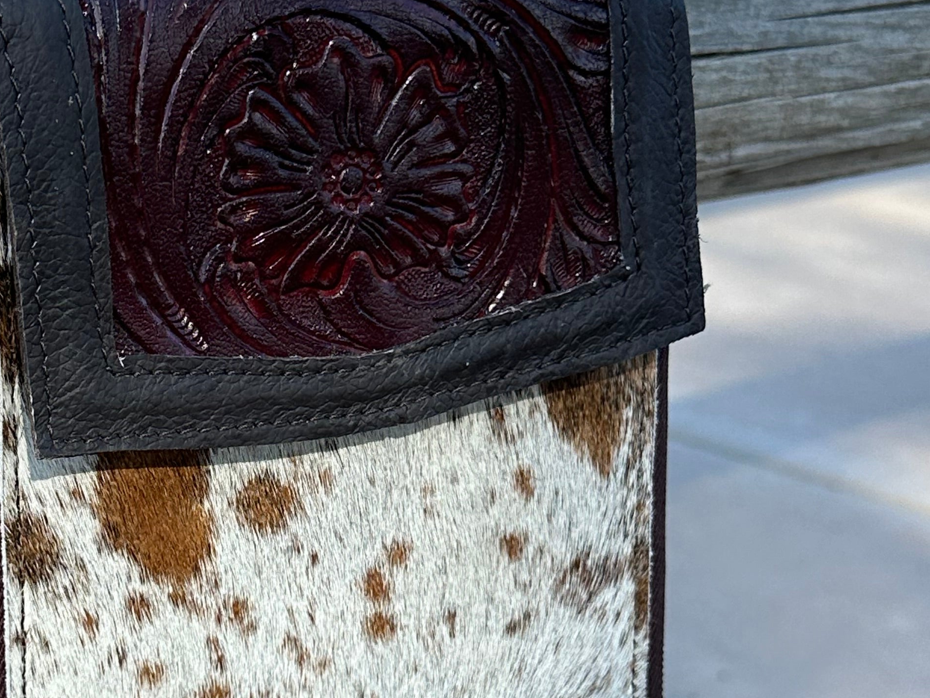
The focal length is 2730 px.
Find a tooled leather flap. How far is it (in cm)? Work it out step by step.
Location: (340, 163)
Opposite edges: (13, 211), (691, 109)
Apparent size = √((691 - 13)² + (211 - 109)²) = 686 px
Real size ≈ 11.5 cm
Depth = focal length × real size / apparent size = 2730 × 11.5 / 686 = 45.8 cm
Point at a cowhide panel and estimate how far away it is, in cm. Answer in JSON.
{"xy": [320, 688], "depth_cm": 48.5}
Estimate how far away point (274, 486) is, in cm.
47.5
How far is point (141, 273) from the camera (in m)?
0.449
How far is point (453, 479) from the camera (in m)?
0.492
